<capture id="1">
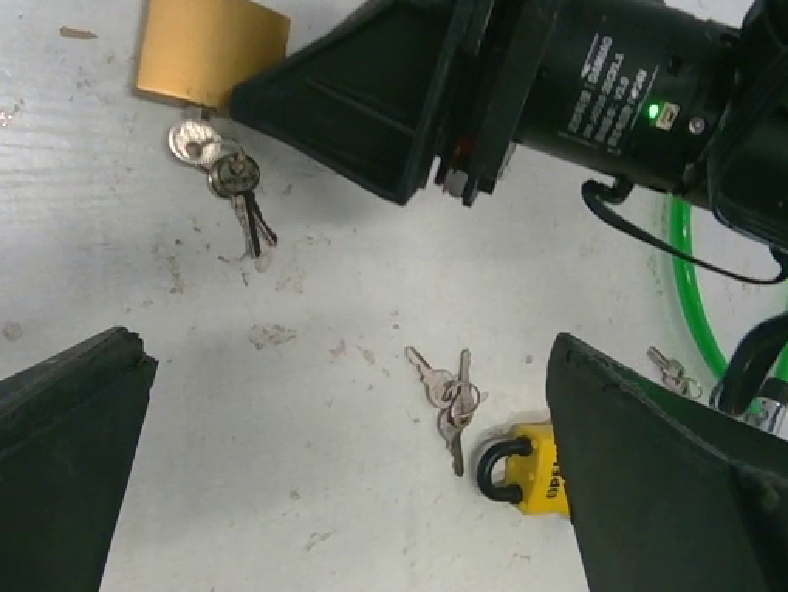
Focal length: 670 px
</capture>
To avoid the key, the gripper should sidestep right.
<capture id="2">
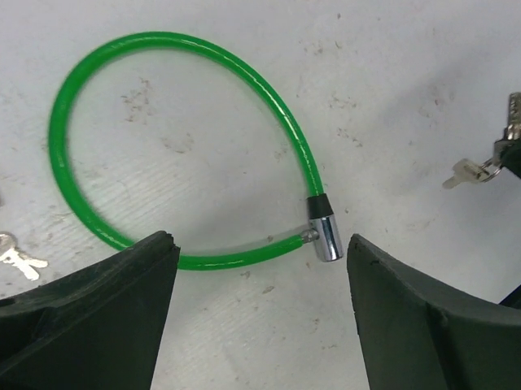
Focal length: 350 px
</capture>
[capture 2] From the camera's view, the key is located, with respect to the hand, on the left.
